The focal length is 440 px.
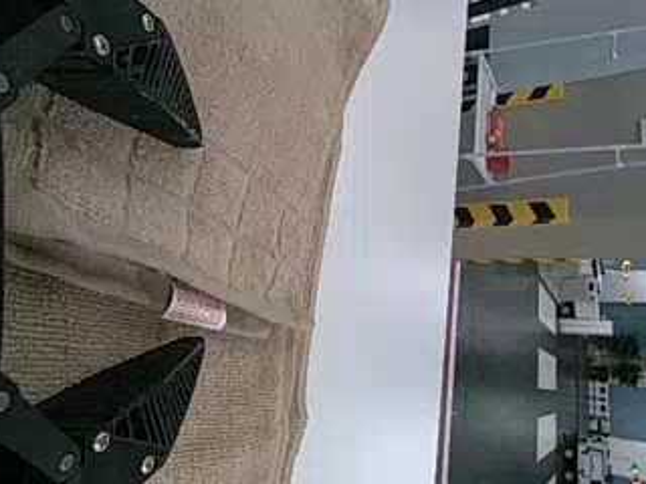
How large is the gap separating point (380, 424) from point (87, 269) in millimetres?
271

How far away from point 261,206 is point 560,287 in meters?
8.48

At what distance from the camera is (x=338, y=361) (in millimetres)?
313

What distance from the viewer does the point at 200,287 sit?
197 mm

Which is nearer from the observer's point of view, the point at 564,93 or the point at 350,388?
the point at 350,388

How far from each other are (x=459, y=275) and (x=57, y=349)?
3.17 metres

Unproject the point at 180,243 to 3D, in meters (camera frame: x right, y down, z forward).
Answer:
(-0.061, 0.000, 0.197)

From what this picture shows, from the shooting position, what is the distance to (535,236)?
2191mm

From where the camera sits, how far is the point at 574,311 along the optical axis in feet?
26.17

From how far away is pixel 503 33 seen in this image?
7.602 feet

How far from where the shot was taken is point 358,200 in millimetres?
344

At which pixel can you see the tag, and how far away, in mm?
(196,307), 194 mm

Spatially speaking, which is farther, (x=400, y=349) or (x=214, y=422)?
(x=400, y=349)

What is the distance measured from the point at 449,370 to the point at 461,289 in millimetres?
622

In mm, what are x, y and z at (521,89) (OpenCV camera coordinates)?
(1032, -793, 2167)

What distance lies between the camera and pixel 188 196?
0.20m

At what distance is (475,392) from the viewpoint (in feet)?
11.14
